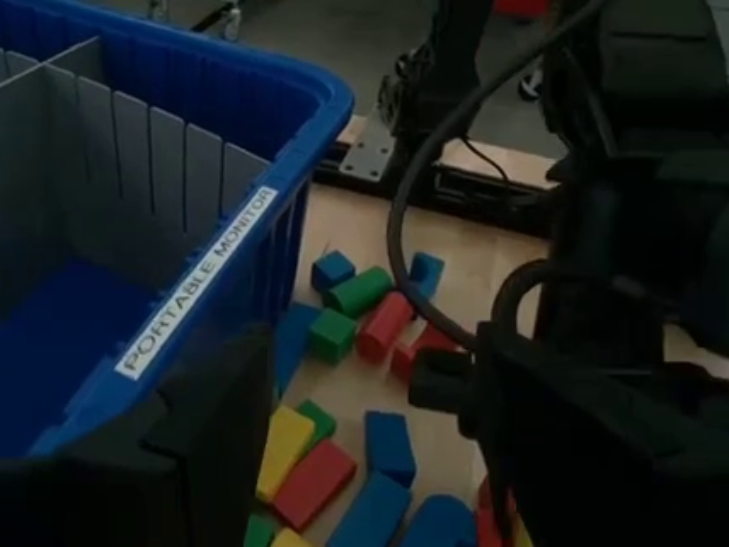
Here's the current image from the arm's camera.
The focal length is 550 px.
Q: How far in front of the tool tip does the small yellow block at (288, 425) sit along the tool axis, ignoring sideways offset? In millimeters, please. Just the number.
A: 221
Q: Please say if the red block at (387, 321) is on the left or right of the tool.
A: right
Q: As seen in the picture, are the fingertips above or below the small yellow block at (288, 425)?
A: above
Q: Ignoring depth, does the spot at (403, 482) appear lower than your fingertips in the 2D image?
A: yes
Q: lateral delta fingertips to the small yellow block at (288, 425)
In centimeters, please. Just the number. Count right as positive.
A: -3.9
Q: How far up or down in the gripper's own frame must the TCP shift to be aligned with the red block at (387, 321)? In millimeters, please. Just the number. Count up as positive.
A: -160
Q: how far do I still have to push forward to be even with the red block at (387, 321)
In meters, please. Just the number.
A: 0.322
